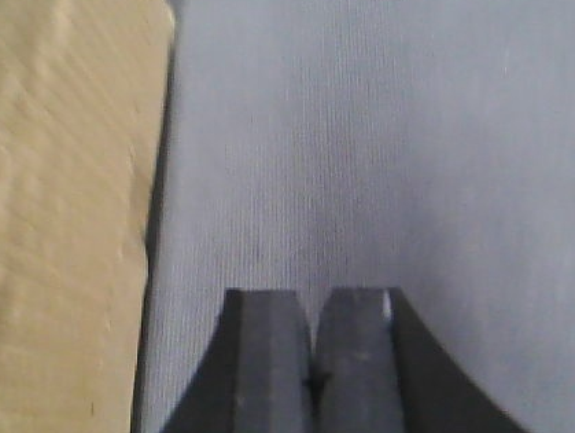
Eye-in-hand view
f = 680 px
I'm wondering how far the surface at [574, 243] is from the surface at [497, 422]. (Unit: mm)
284 millimeters.
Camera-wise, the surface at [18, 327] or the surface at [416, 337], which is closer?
The surface at [416, 337].
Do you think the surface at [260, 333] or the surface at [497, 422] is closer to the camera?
The surface at [497, 422].
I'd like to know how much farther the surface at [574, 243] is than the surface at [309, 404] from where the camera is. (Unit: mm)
248 millimeters.
